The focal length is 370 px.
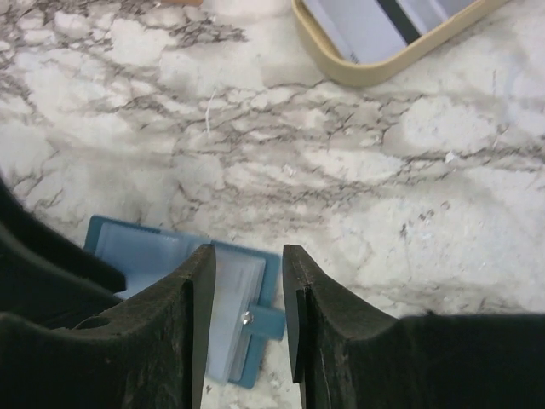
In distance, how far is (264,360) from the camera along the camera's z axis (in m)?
0.286

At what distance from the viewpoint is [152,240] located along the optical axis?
288 millimetres

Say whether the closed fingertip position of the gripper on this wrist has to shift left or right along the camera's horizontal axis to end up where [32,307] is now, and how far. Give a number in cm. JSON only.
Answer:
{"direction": "left", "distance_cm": 10.5}

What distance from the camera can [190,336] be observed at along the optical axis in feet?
0.321

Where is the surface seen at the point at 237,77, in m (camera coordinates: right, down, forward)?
(-0.030, -0.106, 0.308)

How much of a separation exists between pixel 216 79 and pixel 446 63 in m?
0.183

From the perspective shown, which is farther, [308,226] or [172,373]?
[308,226]

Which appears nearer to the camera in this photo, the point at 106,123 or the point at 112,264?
the point at 112,264

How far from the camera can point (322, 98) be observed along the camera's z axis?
297mm

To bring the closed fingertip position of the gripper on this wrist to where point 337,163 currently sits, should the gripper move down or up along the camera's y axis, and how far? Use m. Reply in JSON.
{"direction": "up", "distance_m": 0.052}

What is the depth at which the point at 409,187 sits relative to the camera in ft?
0.928

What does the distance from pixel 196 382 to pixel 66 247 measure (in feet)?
0.529

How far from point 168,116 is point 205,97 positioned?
36mm

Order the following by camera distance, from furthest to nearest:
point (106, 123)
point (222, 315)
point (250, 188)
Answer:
point (106, 123)
point (250, 188)
point (222, 315)

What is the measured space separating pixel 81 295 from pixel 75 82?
226 millimetres

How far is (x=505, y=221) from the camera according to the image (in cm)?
27.2

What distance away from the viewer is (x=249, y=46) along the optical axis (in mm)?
309

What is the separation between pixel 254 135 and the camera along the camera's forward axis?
0.302 metres

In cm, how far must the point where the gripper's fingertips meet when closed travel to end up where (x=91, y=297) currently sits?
9.8

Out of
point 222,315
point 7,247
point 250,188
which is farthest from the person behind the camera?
point 250,188

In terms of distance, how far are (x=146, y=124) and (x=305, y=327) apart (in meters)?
0.274

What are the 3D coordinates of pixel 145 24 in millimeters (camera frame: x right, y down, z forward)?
(-113, -159, 323)

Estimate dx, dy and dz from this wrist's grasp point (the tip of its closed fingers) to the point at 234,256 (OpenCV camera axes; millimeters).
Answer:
(-20, 21, 136)

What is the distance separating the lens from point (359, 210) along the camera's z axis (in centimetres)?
28.6

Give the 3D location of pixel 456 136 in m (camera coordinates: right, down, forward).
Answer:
(0.140, -0.052, 0.281)

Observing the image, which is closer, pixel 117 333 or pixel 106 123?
pixel 117 333

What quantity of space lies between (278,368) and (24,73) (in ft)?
1.131
